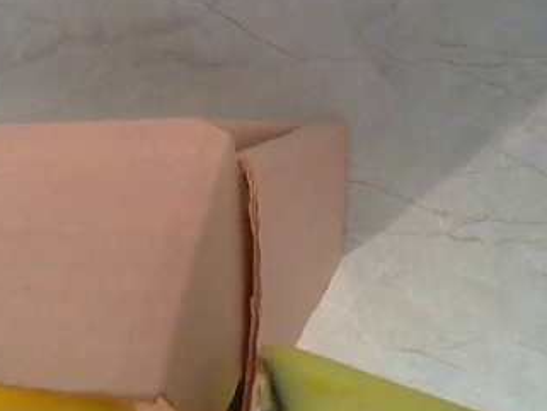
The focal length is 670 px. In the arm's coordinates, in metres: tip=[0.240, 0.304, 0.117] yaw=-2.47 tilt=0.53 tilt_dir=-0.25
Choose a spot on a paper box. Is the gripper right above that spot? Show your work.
Paper box: pixel (82, 258)
Spot straight below the gripper: (197, 381)
Gap right in the picture: about -0.011 m
Gap up in the picture: about 0.019 m
Picture right, in the arm's axes = (cos(yaw), sin(yaw)) = (cos(-2.47), sin(-2.47)) = (-0.783, -0.622)
Picture up, in the arm's axes = (-sin(yaw), cos(yaw)) = (0.622, -0.783)
Move = gap right * picture right + gap up * picture up = -0.011 * (-0.783, -0.622) + 0.019 * (0.622, -0.783) = (0.020, -0.008) m
Goal = tip + move = (0.240, 0.304) + (0.020, -0.008) = (0.260, 0.296) m
Distance to move = sqrt(0.020^2 + (-0.008)^2) = 0.022 m
Lined up (within 0.02 m)? 0.022 >= 0.02, so no
